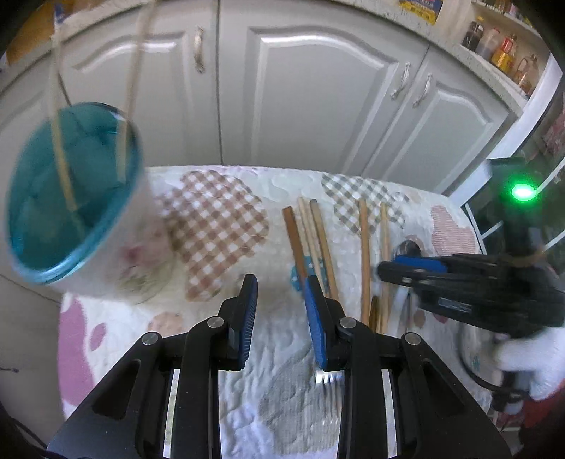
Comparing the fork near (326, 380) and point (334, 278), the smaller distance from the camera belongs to the fork near (326, 380).
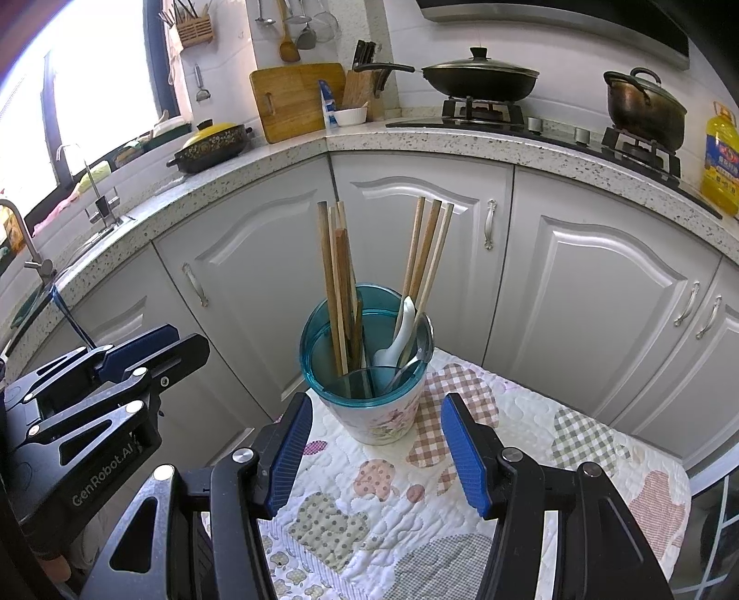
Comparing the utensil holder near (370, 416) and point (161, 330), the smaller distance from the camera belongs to point (161, 330).
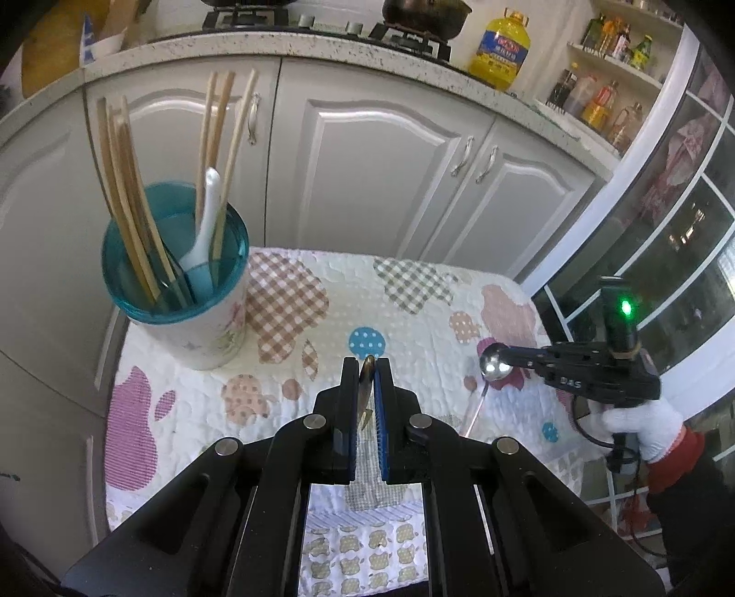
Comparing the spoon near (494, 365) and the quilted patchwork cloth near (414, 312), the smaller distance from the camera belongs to the spoon.
